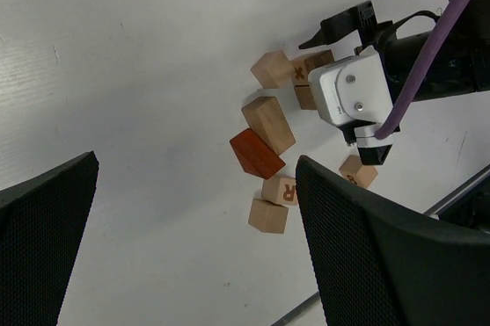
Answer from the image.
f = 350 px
**To make more packing room between the gripper and the plain tan block @ (266, 217), which direction should the plain tan block @ (266, 217) be pushed, as seen from the camera, left or right? Answer in JSON.**
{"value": "right"}

**If the gripper must move away from the plain tan block @ (266, 217), should it shift left or right in this view? Answer in JSON.**
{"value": "left"}

**Which of the reddish block @ (259, 161) or the plain tan block @ (266, 217) survives longer if the picture is cropped downward from its top? Answer in JSON.**
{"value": "the plain tan block"}

